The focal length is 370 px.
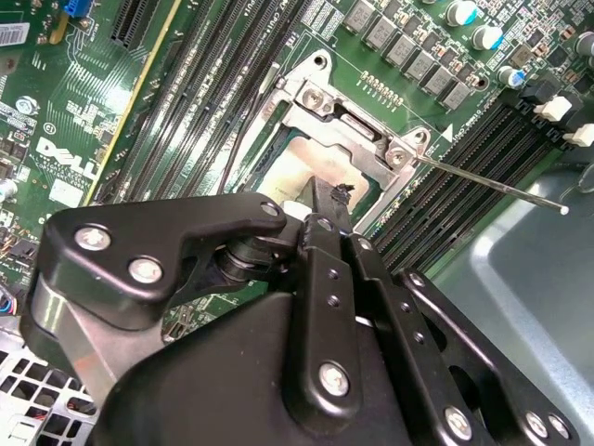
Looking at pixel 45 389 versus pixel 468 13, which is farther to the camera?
pixel 45 389

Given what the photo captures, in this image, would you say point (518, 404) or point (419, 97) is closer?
point (518, 404)

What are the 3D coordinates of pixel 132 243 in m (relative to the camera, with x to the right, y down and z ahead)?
(-0.032, 0.004, 0.071)

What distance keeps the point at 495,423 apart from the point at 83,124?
0.592 ft

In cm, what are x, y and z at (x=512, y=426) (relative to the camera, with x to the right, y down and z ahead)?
(4.7, 4.5, 7.9)

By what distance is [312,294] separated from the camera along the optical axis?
81 millimetres

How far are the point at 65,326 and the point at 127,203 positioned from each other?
0.028m

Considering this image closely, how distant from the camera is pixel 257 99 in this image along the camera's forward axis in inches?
6.08

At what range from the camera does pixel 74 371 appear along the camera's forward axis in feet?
0.239

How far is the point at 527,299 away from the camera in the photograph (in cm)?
15.8

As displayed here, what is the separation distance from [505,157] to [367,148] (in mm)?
65

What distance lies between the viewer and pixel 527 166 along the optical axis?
6.66 inches

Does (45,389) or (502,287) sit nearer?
(502,287)

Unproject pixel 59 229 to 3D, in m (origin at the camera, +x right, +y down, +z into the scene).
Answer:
(-0.042, 0.002, 0.065)

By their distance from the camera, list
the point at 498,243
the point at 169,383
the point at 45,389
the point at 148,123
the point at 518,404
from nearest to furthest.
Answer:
the point at 169,383, the point at 518,404, the point at 148,123, the point at 498,243, the point at 45,389

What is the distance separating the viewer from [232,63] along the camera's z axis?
14.7 centimetres

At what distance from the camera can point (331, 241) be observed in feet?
0.373

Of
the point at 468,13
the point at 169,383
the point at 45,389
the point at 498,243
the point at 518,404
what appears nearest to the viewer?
the point at 169,383

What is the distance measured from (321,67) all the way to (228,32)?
0.127ft

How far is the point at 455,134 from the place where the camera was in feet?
0.542

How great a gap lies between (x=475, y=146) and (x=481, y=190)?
2.3 cm

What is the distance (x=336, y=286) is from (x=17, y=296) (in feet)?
0.619

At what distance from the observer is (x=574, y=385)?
126 mm
